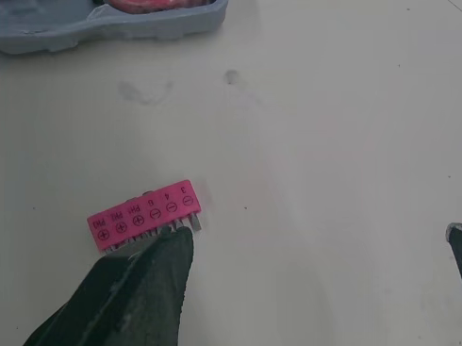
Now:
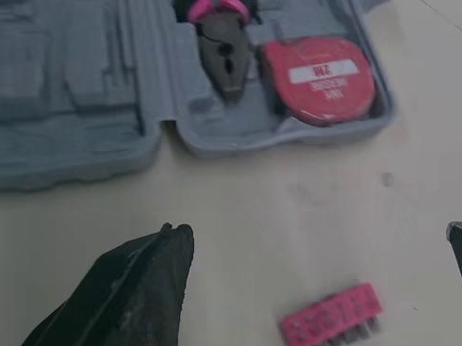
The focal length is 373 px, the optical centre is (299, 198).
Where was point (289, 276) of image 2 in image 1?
[105, 176]
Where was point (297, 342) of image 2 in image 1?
[102, 239]
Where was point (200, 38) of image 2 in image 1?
out of view
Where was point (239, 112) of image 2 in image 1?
[54, 3]
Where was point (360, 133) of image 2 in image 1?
[189, 23]
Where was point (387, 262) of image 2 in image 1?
[217, 161]
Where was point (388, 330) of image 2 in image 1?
[210, 227]
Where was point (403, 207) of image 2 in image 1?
[244, 105]
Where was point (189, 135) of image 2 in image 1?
out of view
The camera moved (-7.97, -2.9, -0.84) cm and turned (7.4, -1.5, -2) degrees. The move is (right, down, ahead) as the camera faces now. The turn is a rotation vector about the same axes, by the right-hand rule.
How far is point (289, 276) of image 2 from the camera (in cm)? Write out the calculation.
Same point in image 1: (105, 176)
Lens distortion: small
With the camera's turn undone = (105, 176) rotated by (-7.4, 1.5, 2) degrees = (117, 218)
Disparity in x = 117 − 289 = -172 px
Pixels from centre = 117 − 299 = -182 px
Depth = (focal length × move right − pixels from centre × move ahead) / disparity = (373 × (-7.97) − (-182) × (-0.84)) / (-172) = (-2972.81 − 152.88) / (-172) = -3125.69 / (-172) = 18.2 cm
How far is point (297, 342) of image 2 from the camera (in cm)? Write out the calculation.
Same point in image 1: (102, 239)
Lens distortion: small
With the camera's turn undone = (102, 239) rotated by (-7.4, 1.5, 2) degrees = (108, 281)
Disparity in x = 108 − 297 = -189 px
Pixels from centre = 108 − 299 = -191 px
Depth = (focal length × move right − pixels from centre × move ahead) / disparity = (373 × (-7.97) − (-191) × (-0.84)) / (-189) = (-2972.81 − 160.44) / (-189) = -3133.25 / (-189) = 16.6 cm
